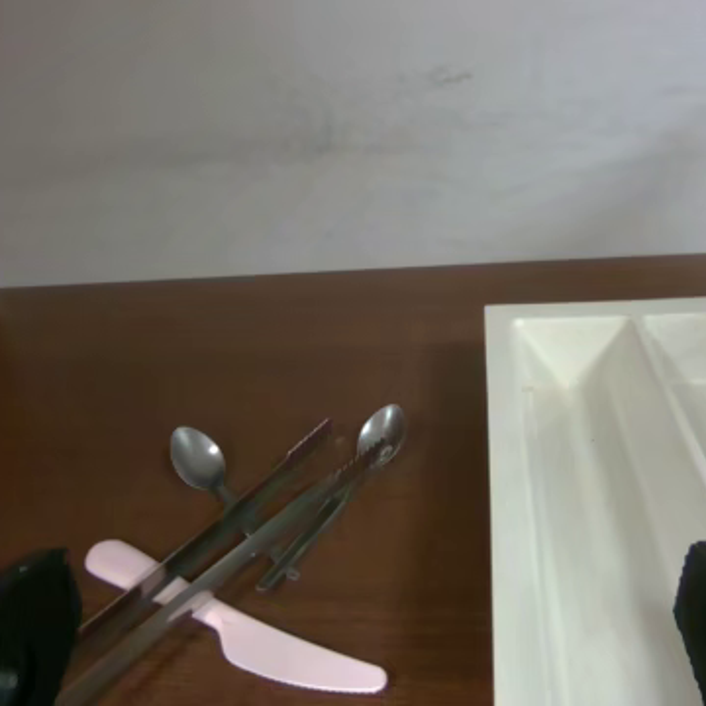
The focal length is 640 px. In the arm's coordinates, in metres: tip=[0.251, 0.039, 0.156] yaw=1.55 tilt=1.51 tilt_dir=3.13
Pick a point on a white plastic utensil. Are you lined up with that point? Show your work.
White plastic utensil: at (265, 650)
Where the gripper would land if it went straight down: below the image
Error right in the image ≈ -0.067 m
Error up in the image ≈ 0.108 m
Image right, in the arm's axes = (cos(yaw), sin(yaw)) = (cos(1.55), sin(1.55)) = (0.021, 1.000)
Image up, in the arm's axes = (-sin(yaw), cos(yaw)) = (-1.000, 0.021)
Move = error right × image right + error up × image up = -0.067 × (0.021, 1.000) + 0.108 × (-1.000, 0.021) = (-0.109, -0.065) m
Goal = tip + move = (0.251, 0.039) + (-0.109, -0.065) = (0.142, -0.026) m
Distance to move = √((-0.109)² + (-0.065)²) = 0.127 m
Lined up (within 0.02 m)? 0.127 ≥ 0.02, so no
